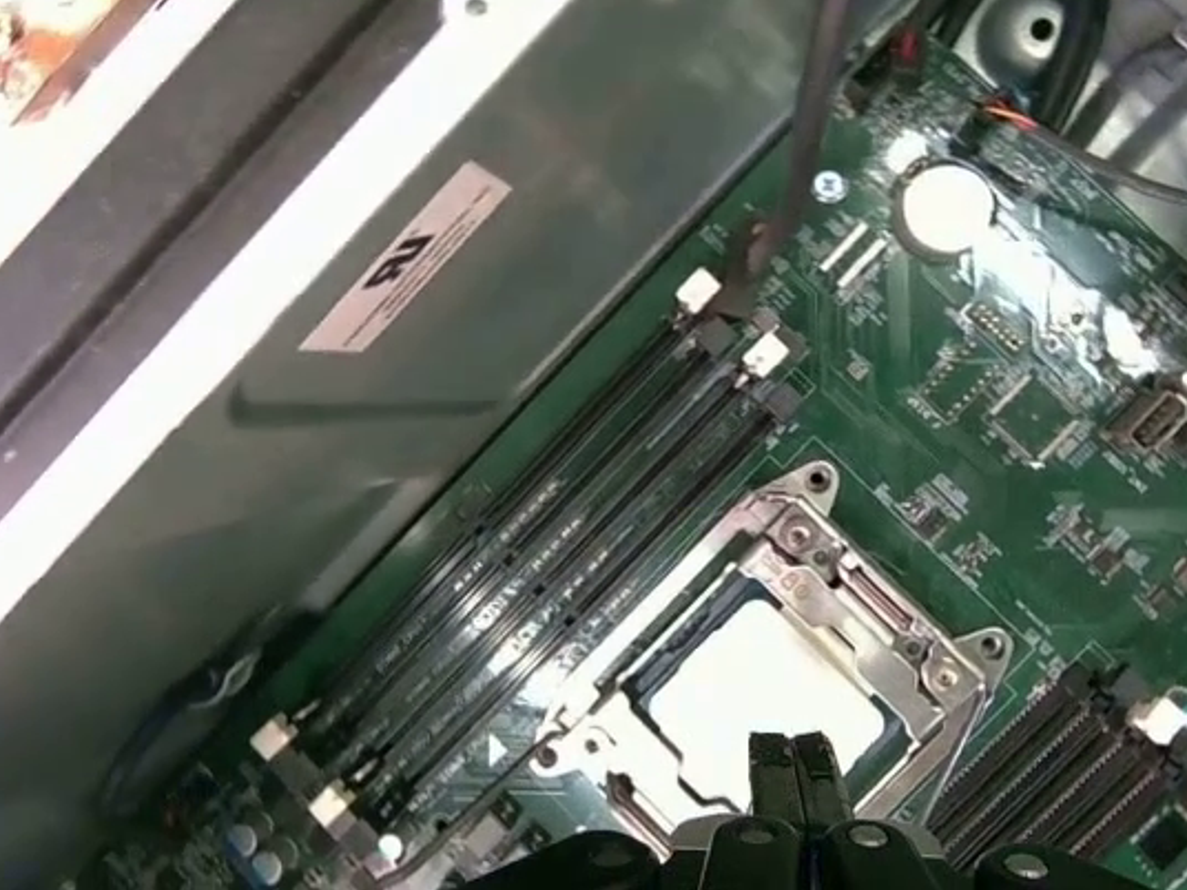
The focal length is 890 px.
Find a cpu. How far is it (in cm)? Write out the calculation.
Position in the image: (765, 685)
Edges: (695, 787), (825, 657)
Size in pixels = √((825 − 695)² + (787 − 657)²) = 184 px
True size ≈ 4.3 cm
Distance from the camera = focal length × true size / size in pixels = 890 × 4.3 / 184 = 20.8 cm
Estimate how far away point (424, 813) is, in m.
0.215
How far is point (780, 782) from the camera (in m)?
0.132
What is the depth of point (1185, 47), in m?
0.215
